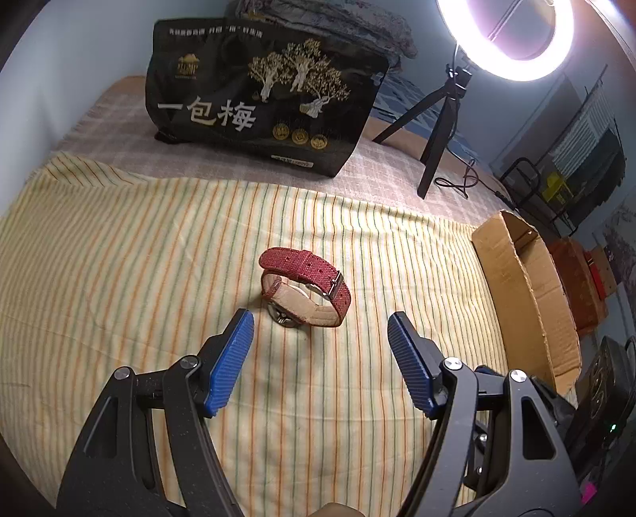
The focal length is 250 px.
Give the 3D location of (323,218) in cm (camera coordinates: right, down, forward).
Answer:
(0.5, -3.1, 22.9)

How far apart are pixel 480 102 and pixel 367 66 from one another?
1891 mm

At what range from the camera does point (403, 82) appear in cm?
105.1

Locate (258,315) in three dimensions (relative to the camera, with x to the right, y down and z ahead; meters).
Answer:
(-0.041, 0.045, 0.163)

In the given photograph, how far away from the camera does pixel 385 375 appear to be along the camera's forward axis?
0.545ft

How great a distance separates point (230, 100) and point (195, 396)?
0.795ft

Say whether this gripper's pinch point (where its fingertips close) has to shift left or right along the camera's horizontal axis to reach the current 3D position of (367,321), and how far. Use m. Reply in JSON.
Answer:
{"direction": "right", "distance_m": 0.039}

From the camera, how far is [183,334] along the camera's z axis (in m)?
0.135

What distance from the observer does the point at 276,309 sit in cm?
16.9

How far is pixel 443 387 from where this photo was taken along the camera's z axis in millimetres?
68

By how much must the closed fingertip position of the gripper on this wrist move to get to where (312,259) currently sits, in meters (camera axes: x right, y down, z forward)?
(-0.003, -0.030, 0.009)

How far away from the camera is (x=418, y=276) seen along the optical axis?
0.758 feet

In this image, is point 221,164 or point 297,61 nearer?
point 297,61

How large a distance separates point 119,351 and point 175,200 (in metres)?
0.131

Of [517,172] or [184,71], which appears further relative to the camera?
[517,172]

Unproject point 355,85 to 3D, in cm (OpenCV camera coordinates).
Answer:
(3.5, -15.7, 19.2)

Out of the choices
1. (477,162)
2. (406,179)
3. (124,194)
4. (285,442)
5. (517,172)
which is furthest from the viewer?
(517,172)

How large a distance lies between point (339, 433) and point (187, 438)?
0.416 feet

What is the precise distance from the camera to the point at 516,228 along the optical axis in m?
0.299

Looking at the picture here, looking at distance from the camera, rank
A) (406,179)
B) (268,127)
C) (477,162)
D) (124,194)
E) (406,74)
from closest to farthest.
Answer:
(124,194) → (268,127) → (406,179) → (477,162) → (406,74)

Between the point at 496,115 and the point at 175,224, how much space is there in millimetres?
2217

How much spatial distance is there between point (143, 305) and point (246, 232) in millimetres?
100

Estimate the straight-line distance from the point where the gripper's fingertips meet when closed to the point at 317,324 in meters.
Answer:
0.036

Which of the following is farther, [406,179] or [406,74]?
[406,74]

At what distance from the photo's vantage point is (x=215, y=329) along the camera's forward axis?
0.146 metres

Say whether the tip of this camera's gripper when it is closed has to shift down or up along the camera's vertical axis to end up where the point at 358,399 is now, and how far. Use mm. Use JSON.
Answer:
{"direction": "down", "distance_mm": 71}

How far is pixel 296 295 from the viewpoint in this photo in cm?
17.6
